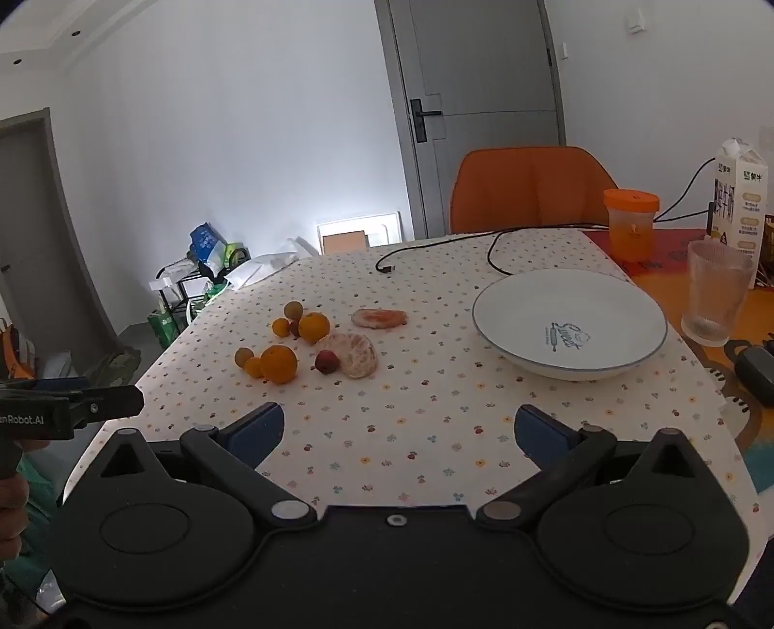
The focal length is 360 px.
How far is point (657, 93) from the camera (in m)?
0.76
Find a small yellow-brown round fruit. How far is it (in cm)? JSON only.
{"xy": [243, 354], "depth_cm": 41.1}
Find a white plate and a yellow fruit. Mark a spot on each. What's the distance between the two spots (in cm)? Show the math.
White plate: at (565, 324), depth ≈ 37.9 cm
Yellow fruit: at (278, 361), depth ≈ 36.8 cm
Difference in the image plane ≈ 31.9 cm
Depth difference = 37.9 − 36.8 = 1.1 cm
Straight-line distance = √(difference in the image plane² + depth difference²) = √(31.9² + 1.1²) = 31.9 cm
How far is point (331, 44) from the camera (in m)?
1.46
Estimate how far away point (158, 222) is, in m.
1.97
